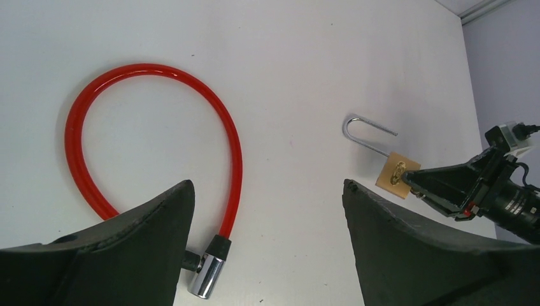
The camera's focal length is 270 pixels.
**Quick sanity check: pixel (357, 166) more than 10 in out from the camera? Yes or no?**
yes

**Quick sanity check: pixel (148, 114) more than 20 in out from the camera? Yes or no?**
no

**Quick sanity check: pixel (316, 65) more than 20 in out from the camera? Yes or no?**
no

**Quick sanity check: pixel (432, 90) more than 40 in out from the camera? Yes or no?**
no

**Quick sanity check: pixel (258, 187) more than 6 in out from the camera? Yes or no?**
yes

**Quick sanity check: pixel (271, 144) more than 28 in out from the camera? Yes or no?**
no

